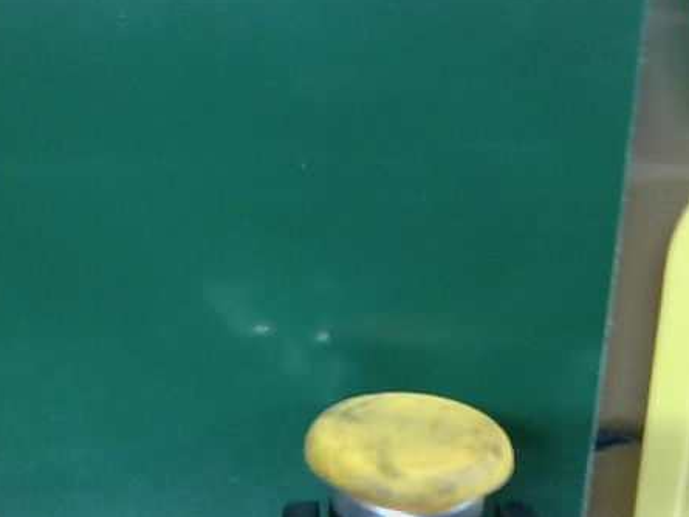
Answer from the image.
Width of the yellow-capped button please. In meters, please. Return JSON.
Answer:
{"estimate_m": 0.040}
